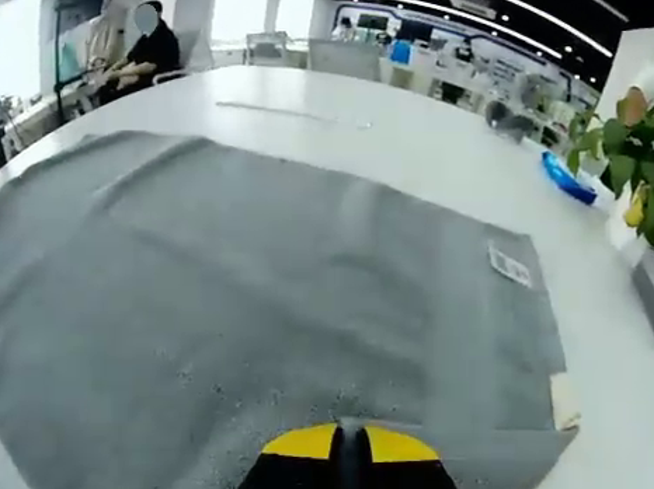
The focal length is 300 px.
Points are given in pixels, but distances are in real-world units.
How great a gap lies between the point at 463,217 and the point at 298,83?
25.62 inches

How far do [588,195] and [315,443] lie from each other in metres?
0.666

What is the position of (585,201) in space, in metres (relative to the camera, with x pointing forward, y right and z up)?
(0.436, 0.525, 0.115)

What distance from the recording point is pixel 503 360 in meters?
0.146

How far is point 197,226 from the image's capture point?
0.672 feet

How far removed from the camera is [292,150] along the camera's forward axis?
13.05 inches

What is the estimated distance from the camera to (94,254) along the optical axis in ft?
0.572

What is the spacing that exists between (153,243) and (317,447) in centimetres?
17.7

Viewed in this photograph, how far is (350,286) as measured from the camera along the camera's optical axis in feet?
0.589

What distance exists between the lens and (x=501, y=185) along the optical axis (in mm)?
363

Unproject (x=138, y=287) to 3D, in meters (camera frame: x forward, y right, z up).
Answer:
(0.158, -0.119, -0.023)

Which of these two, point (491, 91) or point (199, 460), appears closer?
point (199, 460)

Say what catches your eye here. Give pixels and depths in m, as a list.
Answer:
- white label [511,264]: 0.223 m
- small pale tag [564,402]: 0.122 m
- table [348,126]: 0.437 m
- towel [236,294]: 0.164 m

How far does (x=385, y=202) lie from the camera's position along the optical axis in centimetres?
26.4

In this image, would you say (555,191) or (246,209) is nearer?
(246,209)

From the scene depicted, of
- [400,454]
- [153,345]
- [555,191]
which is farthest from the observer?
[555,191]

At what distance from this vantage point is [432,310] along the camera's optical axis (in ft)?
0.566

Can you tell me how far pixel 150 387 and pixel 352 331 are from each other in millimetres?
111
